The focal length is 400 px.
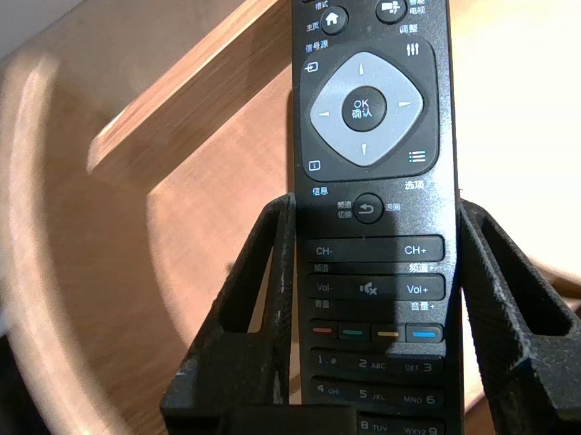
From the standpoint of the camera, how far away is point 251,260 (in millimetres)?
83

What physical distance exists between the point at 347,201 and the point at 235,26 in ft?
0.555

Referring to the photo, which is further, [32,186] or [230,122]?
[230,122]

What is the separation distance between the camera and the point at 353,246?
9.0 centimetres

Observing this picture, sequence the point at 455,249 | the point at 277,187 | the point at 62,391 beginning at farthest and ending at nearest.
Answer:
the point at 277,187, the point at 62,391, the point at 455,249

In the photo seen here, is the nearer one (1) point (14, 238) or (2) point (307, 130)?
(2) point (307, 130)

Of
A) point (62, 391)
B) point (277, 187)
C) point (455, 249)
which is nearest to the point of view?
point (455, 249)

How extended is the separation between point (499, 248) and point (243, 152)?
229mm

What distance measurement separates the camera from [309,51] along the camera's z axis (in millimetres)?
96

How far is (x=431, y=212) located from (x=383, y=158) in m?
0.016

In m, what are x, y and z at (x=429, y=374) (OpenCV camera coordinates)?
(0.030, 0.034, 0.083)

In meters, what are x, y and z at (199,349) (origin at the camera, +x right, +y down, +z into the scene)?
(-0.014, 0.020, 0.063)

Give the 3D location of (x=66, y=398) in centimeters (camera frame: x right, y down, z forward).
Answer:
(-9.2, 7.5, 17.4)

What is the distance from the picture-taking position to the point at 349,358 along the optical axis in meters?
0.091

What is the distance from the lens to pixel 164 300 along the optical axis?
28.0 cm

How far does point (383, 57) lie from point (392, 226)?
38 mm

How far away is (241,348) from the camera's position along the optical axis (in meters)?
0.062

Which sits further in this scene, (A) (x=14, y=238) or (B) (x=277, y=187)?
(B) (x=277, y=187)

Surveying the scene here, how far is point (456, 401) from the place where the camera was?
0.268ft

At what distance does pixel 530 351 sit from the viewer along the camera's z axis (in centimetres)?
5.5

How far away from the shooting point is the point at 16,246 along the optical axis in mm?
190

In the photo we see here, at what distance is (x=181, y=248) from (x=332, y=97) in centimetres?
21.6

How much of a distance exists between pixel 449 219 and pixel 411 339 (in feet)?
0.090
